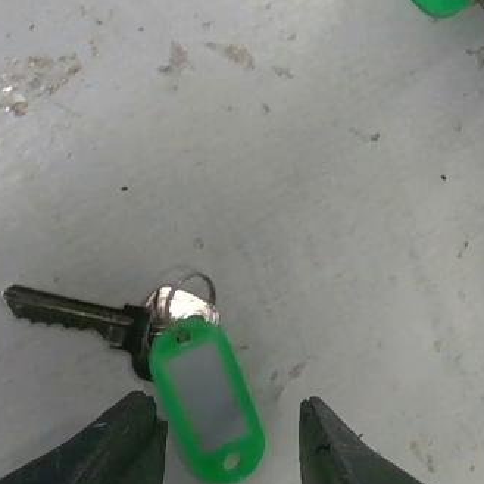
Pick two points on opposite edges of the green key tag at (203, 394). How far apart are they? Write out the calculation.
True size ≈ 4.8 cm
Endpoints: (175, 322), (237, 480)
Apparent size = √((237 - 175)² + (480 - 322)²) = 170 px
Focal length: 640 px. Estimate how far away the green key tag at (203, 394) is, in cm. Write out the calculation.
Depth = focal length · true size / apparent size = 640 · 4.8 / 170 = 18.1 cm
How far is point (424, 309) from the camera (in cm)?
19.6
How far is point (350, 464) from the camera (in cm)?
9.8
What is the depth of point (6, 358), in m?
0.153
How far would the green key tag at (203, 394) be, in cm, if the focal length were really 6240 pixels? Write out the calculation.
Depth = focal length · true size / apparent size = 6240 · 4.8 / 170 = 176.2 cm
